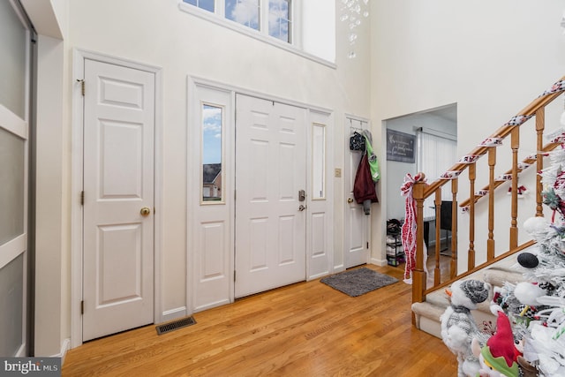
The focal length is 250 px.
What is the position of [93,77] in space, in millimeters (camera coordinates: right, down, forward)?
(-1413, -830, 1870)

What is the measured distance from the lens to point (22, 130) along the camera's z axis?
4.75 ft

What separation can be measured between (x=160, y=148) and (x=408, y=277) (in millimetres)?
2366

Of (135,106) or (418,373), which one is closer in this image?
(418,373)

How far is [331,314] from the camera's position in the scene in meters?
2.24

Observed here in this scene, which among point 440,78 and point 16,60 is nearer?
point 16,60

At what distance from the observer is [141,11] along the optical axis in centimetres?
204

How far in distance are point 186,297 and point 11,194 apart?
1423 millimetres

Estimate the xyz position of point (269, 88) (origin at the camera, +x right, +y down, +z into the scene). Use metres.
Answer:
(-0.14, -1.09, 2.73)

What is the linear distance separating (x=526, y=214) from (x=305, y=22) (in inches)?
129

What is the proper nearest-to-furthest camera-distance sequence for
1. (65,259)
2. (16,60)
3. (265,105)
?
(16,60) < (65,259) < (265,105)

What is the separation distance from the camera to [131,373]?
154cm

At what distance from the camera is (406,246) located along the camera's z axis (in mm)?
2113

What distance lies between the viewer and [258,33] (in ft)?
8.66

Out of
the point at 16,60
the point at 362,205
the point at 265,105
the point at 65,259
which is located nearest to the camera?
the point at 16,60

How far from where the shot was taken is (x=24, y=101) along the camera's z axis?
149 cm

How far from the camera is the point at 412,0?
3197 millimetres

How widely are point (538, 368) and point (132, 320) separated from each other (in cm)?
241

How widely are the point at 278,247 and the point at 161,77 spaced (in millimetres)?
2004

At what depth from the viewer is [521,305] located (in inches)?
44.8

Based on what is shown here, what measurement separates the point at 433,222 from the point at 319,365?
4.00 metres

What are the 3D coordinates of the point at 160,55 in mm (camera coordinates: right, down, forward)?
(-1037, -1131, 2125)

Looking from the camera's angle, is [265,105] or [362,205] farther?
[362,205]
